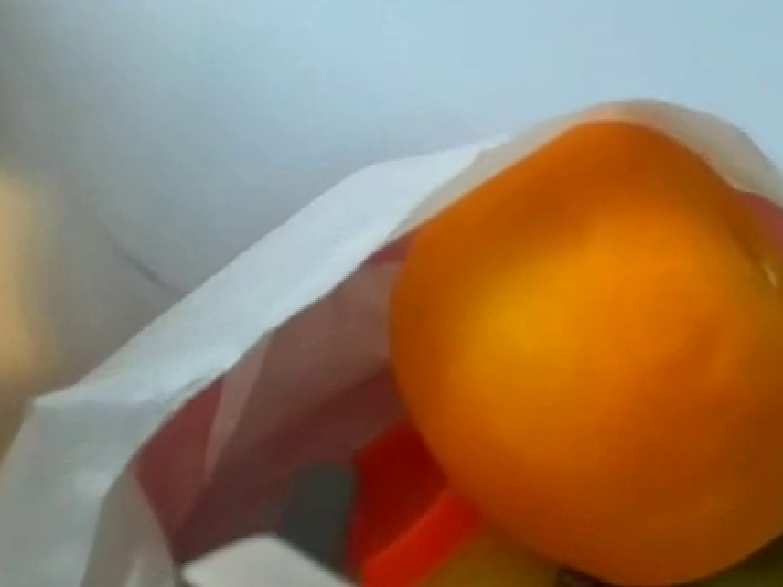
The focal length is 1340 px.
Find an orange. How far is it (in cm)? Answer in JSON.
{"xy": [617, 359], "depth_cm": 18.6}
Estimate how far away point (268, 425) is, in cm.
25.4
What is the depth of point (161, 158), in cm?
25.7
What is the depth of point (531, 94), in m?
0.261
